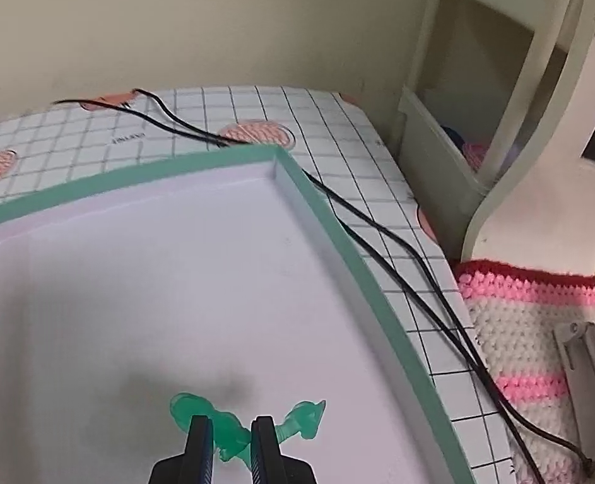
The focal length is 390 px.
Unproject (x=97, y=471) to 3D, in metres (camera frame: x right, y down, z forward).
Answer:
(-0.090, 0.103, 0.139)

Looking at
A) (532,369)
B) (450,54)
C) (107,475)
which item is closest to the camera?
(107,475)

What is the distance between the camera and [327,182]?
31.3 cm

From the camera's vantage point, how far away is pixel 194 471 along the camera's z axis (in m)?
0.075

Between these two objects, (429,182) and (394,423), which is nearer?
(394,423)

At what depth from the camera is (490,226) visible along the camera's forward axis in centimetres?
25.9

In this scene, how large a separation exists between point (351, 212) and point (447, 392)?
145mm

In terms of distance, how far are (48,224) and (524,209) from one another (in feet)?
1.093

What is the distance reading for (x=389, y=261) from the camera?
0.264 meters

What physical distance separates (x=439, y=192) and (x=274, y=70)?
24.0 centimetres

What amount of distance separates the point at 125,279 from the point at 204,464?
16.1cm

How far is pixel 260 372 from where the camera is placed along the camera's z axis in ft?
0.623

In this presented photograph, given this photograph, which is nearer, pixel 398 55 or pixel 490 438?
pixel 490 438

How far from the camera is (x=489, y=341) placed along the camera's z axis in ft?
0.792

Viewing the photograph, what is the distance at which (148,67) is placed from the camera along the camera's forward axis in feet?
1.365

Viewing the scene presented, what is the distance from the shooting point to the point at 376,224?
0.284 metres

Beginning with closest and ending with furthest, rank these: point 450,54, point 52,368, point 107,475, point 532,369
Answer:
1. point 107,475
2. point 52,368
3. point 532,369
4. point 450,54

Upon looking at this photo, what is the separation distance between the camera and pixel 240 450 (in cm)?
11.8

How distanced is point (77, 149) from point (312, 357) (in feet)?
0.895

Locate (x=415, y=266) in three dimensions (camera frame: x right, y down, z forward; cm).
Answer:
(8.3, 1.4, 26.5)

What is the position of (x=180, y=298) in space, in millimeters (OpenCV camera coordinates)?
(-66, 31, 212)

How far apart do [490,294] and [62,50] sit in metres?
0.500

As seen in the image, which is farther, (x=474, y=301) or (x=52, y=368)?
(x=474, y=301)
